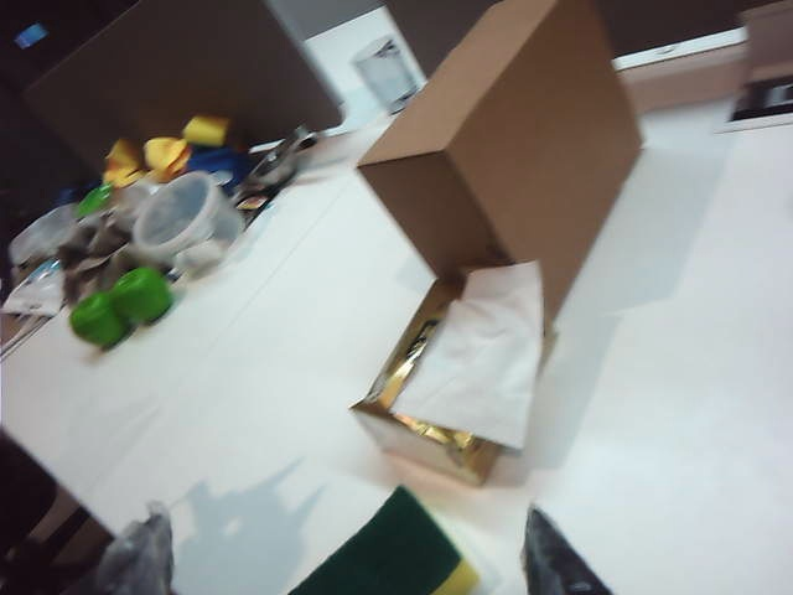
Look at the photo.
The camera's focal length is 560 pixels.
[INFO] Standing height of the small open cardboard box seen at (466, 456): 64 mm
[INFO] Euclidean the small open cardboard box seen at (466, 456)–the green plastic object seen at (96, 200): 1263 mm
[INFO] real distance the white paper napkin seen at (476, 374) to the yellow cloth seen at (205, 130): 924 mm
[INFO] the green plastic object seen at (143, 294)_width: 84 mm
